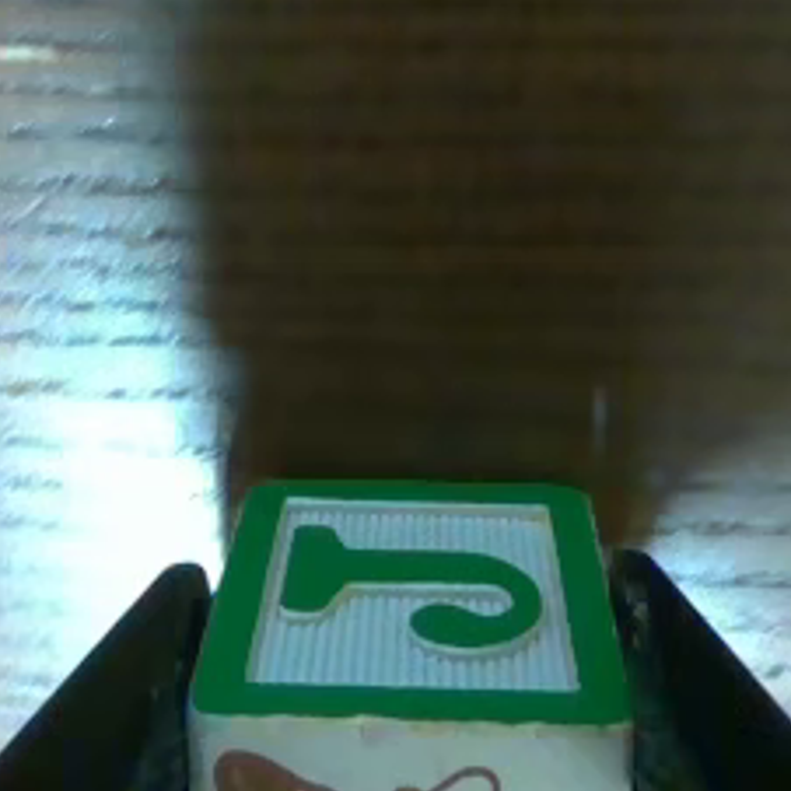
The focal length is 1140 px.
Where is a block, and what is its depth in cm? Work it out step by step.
Location: (411, 705)
Endpoints: (194, 680), (624, 680)
Span in the image = 624 - 194 = 430 px
Physical span ≈ 2.9 cm
Depth = focal length * physical span / span in the image = 1140 * 2.9 / 430 = 7.7 cm
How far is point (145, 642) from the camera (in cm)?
7.7
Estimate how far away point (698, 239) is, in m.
0.09
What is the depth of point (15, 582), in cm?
10.8
